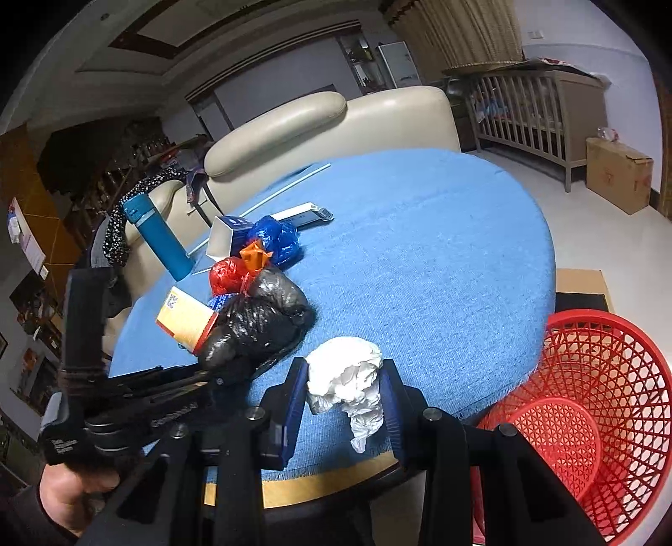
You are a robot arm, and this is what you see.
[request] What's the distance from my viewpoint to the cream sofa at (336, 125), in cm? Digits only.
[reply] 68.8
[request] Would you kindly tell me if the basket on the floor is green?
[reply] No, it's red.
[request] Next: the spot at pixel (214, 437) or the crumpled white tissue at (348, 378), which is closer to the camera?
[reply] spot at pixel (214, 437)
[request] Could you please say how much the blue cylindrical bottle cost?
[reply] Sorry, I can't tell from the photo.
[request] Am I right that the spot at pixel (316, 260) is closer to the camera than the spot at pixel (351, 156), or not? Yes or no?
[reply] yes
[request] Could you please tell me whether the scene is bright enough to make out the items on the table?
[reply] Yes, it's well lit.
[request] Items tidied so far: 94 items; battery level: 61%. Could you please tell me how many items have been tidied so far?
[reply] So far, 94 items have been tidied.
